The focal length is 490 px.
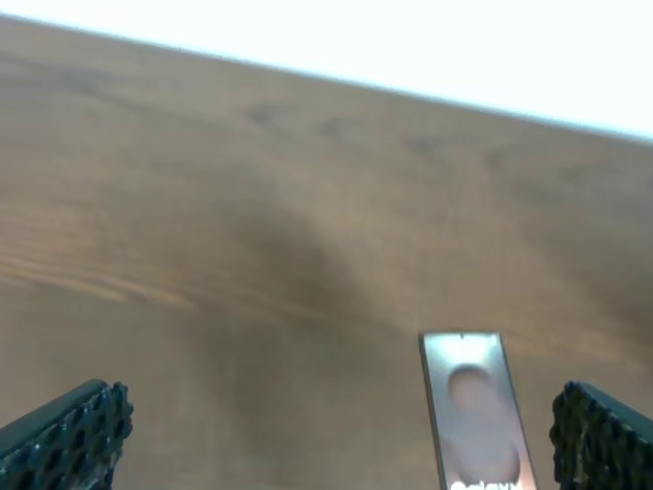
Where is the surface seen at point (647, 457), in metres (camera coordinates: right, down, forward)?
(0.049, 0.032, 0.073)

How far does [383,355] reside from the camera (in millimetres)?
430

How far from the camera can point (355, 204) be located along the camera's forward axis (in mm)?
518

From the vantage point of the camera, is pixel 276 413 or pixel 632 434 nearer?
pixel 632 434

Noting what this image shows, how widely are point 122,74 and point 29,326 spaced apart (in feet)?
1.033

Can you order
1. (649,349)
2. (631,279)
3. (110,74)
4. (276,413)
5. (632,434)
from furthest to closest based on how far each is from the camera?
(110,74) → (631,279) → (649,349) → (276,413) → (632,434)

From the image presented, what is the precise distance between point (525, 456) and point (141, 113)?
505 millimetres

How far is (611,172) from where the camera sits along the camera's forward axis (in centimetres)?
62.1

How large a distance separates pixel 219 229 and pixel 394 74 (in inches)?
12.30

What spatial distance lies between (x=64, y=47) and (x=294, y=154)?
0.306 metres

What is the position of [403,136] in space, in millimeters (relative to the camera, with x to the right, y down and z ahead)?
(93, -132, 590)

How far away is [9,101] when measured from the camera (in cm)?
51.9

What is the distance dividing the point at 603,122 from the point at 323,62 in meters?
0.390

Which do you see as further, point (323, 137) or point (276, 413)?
point (323, 137)

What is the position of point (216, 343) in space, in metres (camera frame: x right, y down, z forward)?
(-0.091, 0.081, 0.412)

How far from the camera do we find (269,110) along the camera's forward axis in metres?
0.575

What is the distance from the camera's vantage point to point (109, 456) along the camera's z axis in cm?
9.9

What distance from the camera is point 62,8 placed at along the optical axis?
1.917ft

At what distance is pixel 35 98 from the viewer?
1.727ft

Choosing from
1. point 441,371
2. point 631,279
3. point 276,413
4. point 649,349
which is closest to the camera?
point 276,413

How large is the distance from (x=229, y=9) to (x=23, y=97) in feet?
0.803

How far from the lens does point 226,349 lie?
0.410m

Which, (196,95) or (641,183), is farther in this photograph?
(641,183)
